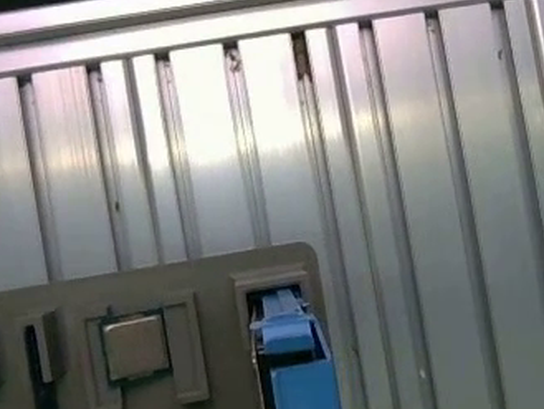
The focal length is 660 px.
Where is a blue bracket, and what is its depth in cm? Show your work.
Pixel: (306, 403)
Edges: (269, 374), (331, 360)
Apparent size = sqrt((331 - 269)^2 + (374 - 360)^2) = 64 px
Real size: about 2.1 cm
Depth = focal length * real size / apparent size = 660 * 2.1 / 64 = 21.7 cm
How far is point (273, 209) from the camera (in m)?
0.380
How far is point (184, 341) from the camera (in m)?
0.360
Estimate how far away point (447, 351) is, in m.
0.382
